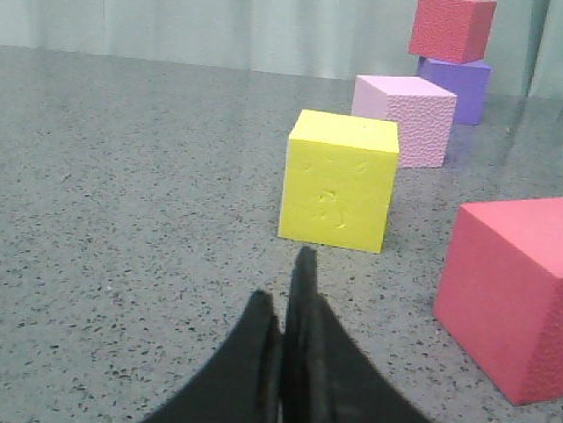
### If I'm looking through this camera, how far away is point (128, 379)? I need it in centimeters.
I'd estimate 21.7 cm.

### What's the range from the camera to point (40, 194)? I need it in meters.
Its depth is about 0.353 m.

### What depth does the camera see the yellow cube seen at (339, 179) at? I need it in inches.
Approximately 12.1 in.

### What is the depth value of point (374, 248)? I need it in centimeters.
Maybe 32.2 cm.

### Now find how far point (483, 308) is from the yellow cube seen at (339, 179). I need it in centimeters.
Around 10.7 cm.

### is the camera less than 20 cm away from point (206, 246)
no

